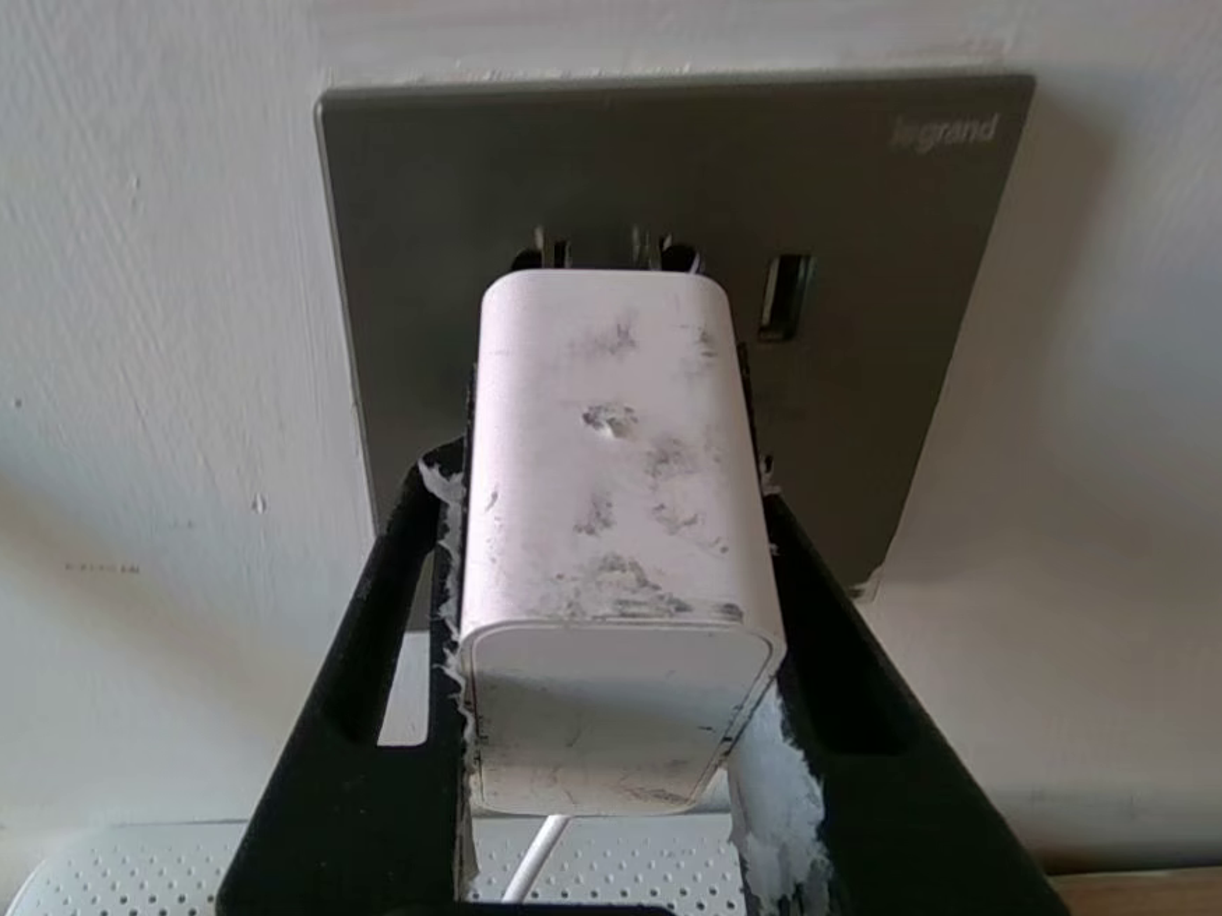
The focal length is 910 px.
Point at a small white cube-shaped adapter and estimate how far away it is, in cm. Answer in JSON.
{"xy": [620, 651], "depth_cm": 8.5}
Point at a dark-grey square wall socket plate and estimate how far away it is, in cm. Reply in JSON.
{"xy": [844, 172], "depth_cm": 11.3}
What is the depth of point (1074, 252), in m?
0.13
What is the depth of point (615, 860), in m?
0.20
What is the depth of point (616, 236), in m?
0.12
